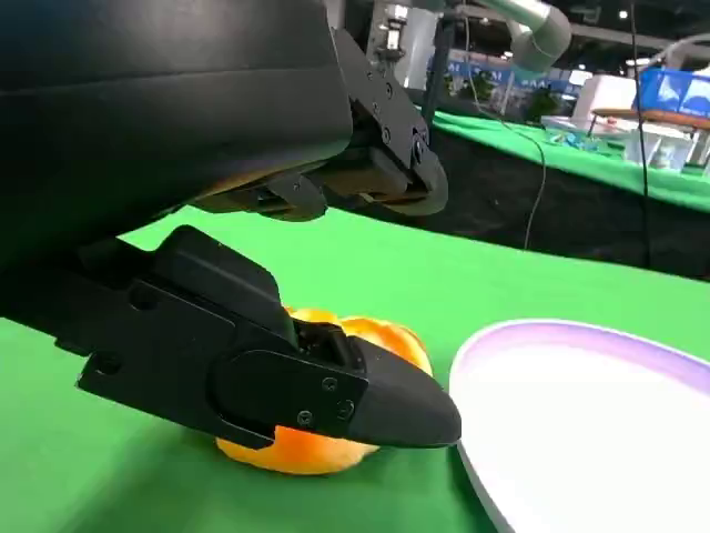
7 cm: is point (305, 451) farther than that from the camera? Yes.
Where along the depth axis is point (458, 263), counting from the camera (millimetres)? Approx. 415 mm.
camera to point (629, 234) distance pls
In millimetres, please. Approx. 799 mm.
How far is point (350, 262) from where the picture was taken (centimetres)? Approx. 37 cm.
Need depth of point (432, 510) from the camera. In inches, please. Approx. 6 in.
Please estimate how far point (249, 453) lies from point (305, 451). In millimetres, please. Approx. 21 mm.
